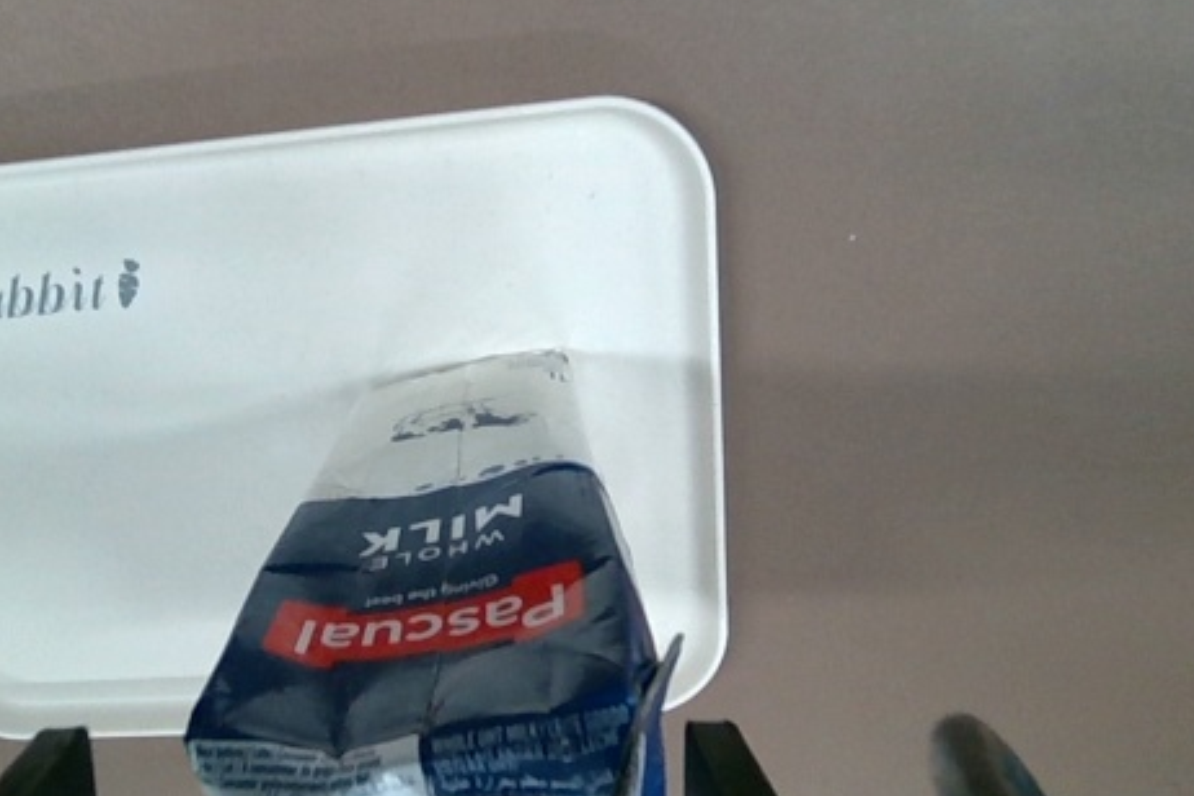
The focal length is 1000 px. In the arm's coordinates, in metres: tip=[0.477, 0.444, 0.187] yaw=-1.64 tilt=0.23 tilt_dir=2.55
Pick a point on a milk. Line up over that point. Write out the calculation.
Milk: pixel (438, 668)
Spot straight below the gripper: (390, 740)
Offset right in the picture ≈ 0.007 m
Offset up in the picture ≈ 0.013 m
Picture right, in the arm's axes = (cos(yaw), sin(yaw)) = (cos(-1.64), sin(-1.64)) = (-0.069, -0.998)
Picture up, in the arm's axes = (-sin(yaw), cos(yaw)) = (0.998, -0.069)
Move = offset right · picture right + offset up · picture up = 0.007 · (-0.069, -0.998) + 0.013 · (0.998, -0.069) = (0.012, -0.008) m
Goal = tip + move = (0.477, 0.444) + (0.012, -0.008) = (0.489, 0.436) m
Distance to move = √(0.012² + (-0.008)²) = 0.014 m
Lined up before the move (within 0.02 m)? 0.014 < 0.02, so yes
